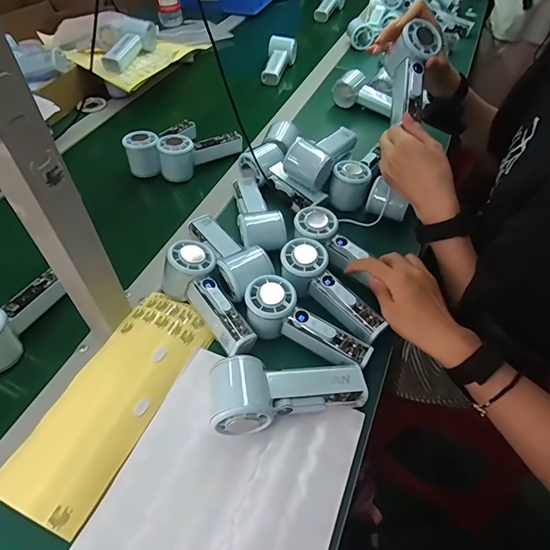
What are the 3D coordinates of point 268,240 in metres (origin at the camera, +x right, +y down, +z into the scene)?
(-0.009, -0.045, 0.529)

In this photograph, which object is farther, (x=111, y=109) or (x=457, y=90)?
(x=111, y=109)

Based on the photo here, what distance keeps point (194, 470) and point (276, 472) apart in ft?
0.25

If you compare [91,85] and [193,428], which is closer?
[193,428]

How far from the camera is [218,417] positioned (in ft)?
1.20

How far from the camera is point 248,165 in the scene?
0.63 metres

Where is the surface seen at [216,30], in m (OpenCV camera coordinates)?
(-0.154, -0.641, 1.054)

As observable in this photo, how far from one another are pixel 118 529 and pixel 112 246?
1.572 ft

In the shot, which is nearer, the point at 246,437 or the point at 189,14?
the point at 246,437

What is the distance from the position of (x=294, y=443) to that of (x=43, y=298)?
344 mm

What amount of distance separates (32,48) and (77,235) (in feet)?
2.32

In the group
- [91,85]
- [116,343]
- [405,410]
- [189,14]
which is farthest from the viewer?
[189,14]

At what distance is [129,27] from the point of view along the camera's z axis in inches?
32.09

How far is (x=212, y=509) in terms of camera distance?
13.94 inches

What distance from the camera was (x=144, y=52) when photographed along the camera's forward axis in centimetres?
84.3

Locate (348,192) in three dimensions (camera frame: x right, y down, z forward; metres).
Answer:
(0.110, -0.124, 0.605)

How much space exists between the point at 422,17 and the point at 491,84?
3.282 ft

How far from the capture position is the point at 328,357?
0.45 metres

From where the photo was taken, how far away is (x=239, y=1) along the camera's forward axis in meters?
1.11

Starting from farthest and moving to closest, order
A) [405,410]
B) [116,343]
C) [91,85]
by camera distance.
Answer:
[405,410]
[91,85]
[116,343]

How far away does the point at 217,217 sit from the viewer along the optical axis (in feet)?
2.08

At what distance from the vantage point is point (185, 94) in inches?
38.11

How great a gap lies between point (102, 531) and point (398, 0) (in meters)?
1.20
